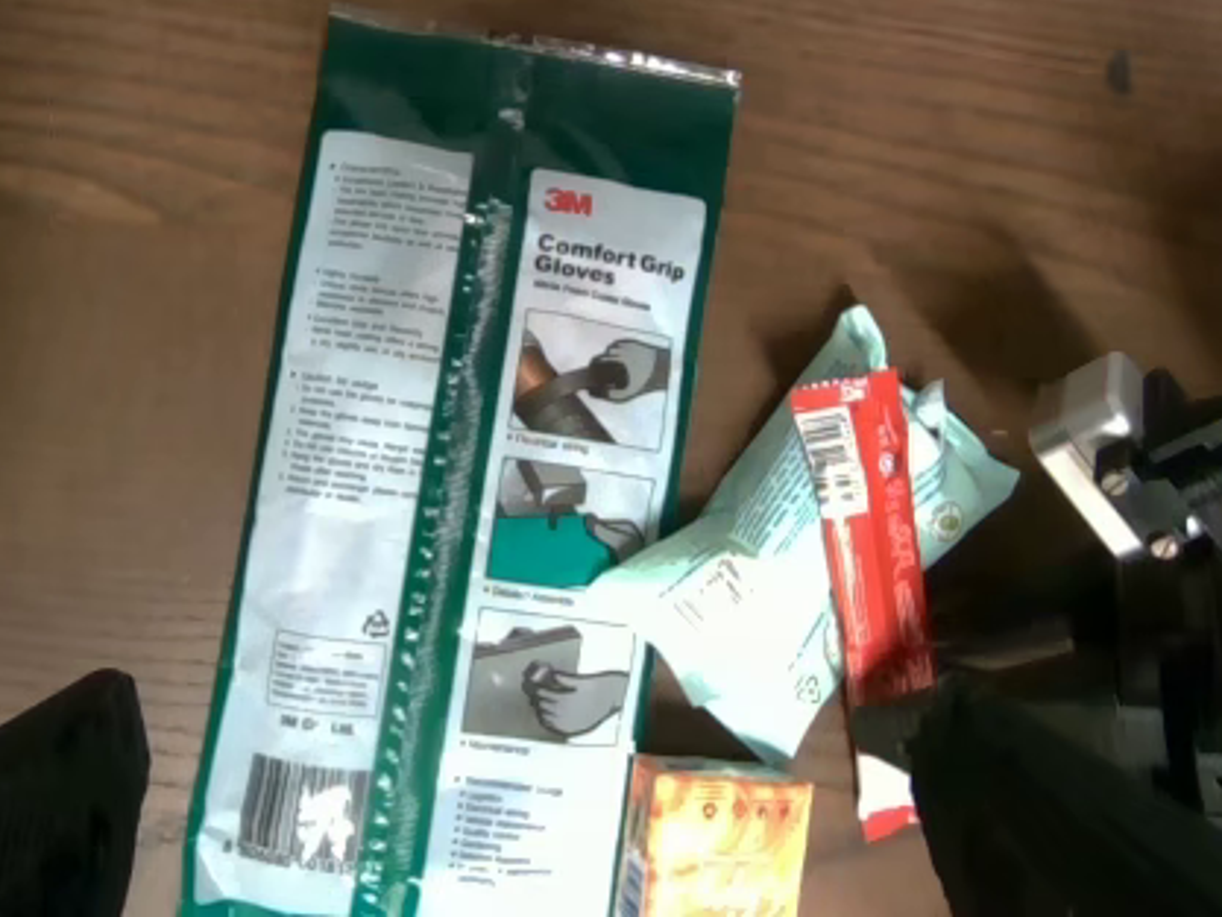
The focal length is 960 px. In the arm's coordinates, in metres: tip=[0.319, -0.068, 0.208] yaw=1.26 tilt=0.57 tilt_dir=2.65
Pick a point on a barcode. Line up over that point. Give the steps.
Barcode: at (303, 798)
Spot straight below the gripper: (445, 567)
Offset right in the picture ≈ -0.040 m
Offset up in the picture ≈ -0.068 m
Picture right, in the arm's axes = (cos(yaw), sin(yaw)) = (cos(1.26), sin(1.26)) = (0.306, 0.952)
Picture up, in the arm's axes = (-sin(yaw), cos(yaw)) = (-0.952, 0.306)
Move = offset right × picture right + offset up × picture up = -0.040 × (0.306, 0.952) + (-0.068) × (-0.952, 0.306) = (0.052, -0.059) m
New position = tip + move = (0.319, -0.068) + (0.052, -0.059) = (0.371, -0.127) m
Distance to move = √(0.052² + (-0.059)²) = 0.079 m
Lined up before moving (within 0.02 m)? 0.079 ≥ 0.02, so no
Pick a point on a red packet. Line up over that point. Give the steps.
Red packet: at (851, 414)
Spot straight below the gripper: (445, 567)
Offset right in the picture ≈ 0.120 m
Offset up in the picture ≈ 0.047 m
Picture right, in the arm's axes = (cos(yaw), sin(yaw)) = (cos(1.26), sin(1.26)) = (0.306, 0.952)
Picture up, in the arm's axes = (-sin(yaw), cos(yaw)) = (-0.952, 0.306)
Move = offset right × picture right + offset up × picture up = 0.120 × (0.306, 0.952) + 0.047 × (-0.952, 0.306) = (-0.008, 0.129) m
New position = tip + move = (0.319, -0.068) + (-0.008, 0.129) = (0.311, 0.061) m
Distance to move = √((-0.008)² + 0.129²) = 0.129 m
Lined up before moving (within 0.02 m)? 0.129 ≥ 0.02, so no
